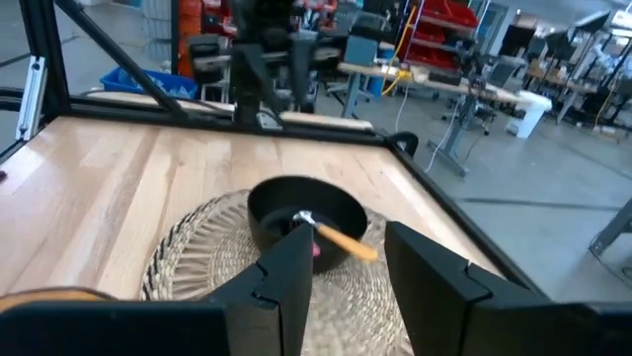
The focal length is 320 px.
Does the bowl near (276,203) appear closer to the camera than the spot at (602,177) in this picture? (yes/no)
Yes.

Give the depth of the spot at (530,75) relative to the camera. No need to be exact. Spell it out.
Five hundred six centimetres.

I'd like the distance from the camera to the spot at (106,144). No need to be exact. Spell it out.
Fifty-seven centimetres.

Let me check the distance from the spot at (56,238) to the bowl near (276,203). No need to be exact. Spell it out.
Twenty-seven centimetres.

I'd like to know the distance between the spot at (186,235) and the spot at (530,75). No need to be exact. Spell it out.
Six hundred thirteen centimetres.

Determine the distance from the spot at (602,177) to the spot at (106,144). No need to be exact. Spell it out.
Five hundred four centimetres.

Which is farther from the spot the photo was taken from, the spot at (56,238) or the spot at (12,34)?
The spot at (12,34).

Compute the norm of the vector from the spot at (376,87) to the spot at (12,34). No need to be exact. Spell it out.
Four hundred four centimetres.

